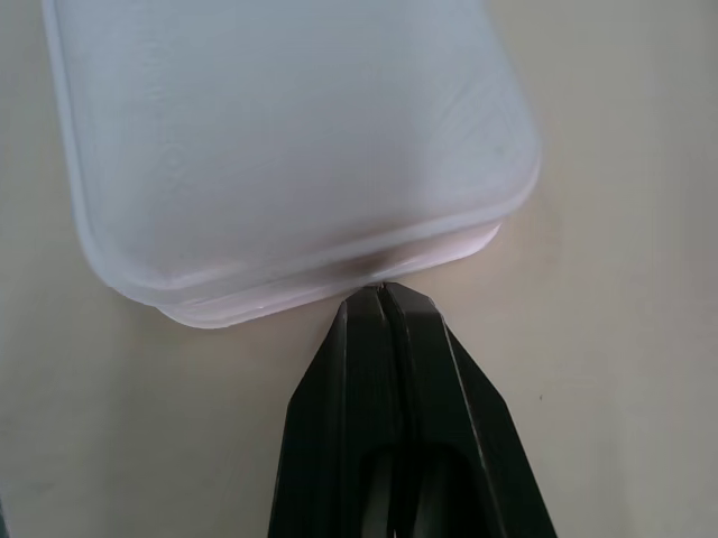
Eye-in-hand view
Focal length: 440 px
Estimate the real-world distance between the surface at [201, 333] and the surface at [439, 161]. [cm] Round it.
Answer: 6
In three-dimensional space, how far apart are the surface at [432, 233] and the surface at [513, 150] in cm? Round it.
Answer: 2
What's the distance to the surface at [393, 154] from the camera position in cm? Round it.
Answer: 8
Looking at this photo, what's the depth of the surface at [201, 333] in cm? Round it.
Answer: 10
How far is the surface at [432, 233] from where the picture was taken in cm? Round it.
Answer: 8
